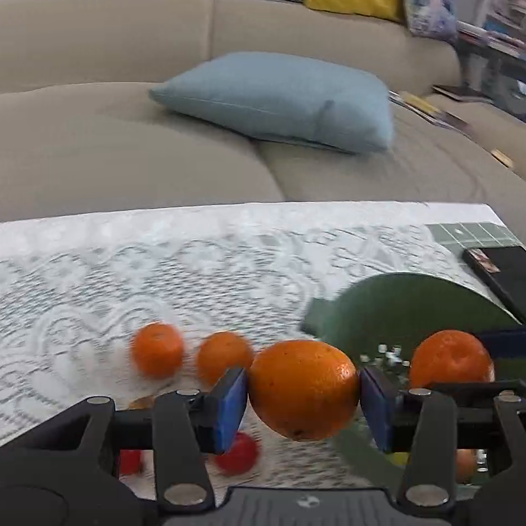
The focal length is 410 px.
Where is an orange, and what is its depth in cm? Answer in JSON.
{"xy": [304, 382], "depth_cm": 14.1}
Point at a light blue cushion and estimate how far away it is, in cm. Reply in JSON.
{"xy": [267, 96], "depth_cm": 67.4}
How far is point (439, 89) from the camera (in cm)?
135.7
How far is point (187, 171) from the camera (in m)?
0.584
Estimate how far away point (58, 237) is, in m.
0.408
